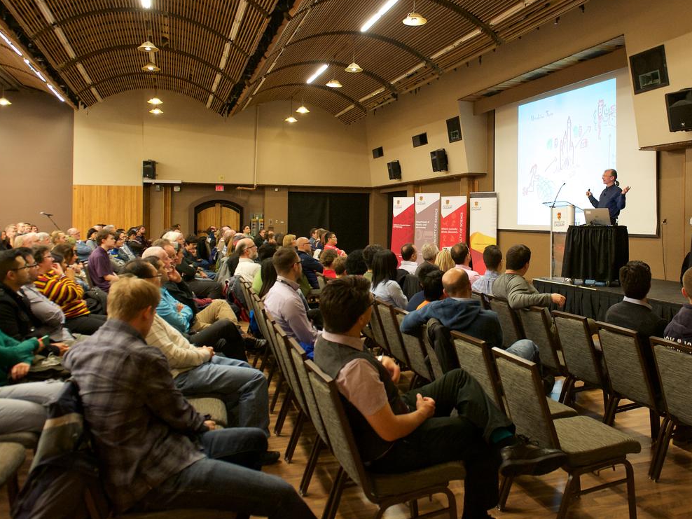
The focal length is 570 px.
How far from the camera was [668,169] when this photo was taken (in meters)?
8.29

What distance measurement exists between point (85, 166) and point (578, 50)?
13247 mm

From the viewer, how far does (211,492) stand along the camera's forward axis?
2.00m

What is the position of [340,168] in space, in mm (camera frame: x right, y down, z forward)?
(-164, -2863, 17958)

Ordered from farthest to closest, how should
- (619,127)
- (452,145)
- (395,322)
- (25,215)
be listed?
(25,215) → (452,145) → (619,127) → (395,322)

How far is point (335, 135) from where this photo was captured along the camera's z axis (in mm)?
17910

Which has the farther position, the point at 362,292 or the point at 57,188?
the point at 57,188

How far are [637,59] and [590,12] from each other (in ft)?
4.19

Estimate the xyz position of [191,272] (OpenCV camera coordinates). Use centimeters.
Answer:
(-209, 17, 777)

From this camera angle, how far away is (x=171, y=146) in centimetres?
1667

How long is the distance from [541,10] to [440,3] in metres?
1.64

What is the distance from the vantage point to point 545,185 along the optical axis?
10575mm

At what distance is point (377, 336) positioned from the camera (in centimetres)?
506

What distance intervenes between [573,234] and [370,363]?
17.3 feet

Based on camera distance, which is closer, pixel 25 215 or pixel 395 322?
pixel 395 322

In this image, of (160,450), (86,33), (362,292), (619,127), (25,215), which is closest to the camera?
(160,450)

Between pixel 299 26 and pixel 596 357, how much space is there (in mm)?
8109

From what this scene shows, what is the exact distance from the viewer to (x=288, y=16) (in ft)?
28.0

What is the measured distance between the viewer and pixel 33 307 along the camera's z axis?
12.6 feet

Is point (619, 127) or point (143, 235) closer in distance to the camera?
point (619, 127)

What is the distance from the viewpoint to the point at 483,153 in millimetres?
12574

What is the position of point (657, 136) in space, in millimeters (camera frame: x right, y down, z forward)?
(4217, -1661, 7743)

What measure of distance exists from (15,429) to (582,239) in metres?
5.91
